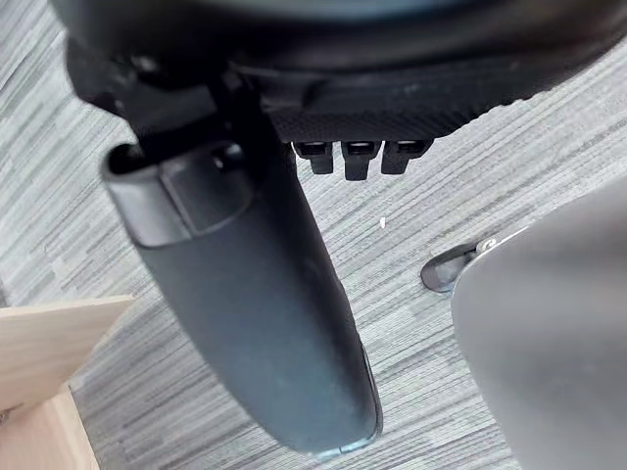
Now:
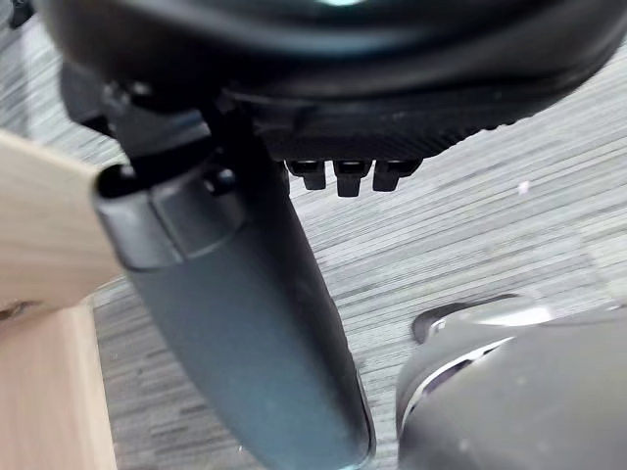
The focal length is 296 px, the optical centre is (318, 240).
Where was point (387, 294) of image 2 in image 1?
hidden
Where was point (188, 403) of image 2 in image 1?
[164, 461]
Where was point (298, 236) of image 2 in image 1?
on the gripper
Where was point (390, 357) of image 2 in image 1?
hidden
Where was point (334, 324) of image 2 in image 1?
on the gripper
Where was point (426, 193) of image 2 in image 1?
hidden
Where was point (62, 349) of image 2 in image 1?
[53, 434]
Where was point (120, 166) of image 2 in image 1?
on the gripper
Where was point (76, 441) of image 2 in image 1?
out of view
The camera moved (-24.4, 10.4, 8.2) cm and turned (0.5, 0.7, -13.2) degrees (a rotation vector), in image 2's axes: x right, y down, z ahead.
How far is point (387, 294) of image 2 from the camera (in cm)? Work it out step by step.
In image 1: hidden, so can't triangulate
Estimated depth ≈ 58.7 cm
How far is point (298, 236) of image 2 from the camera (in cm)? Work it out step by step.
In image 1: it moves with the camera, so can't triangulate
Estimated depth ≈ 6.3 cm
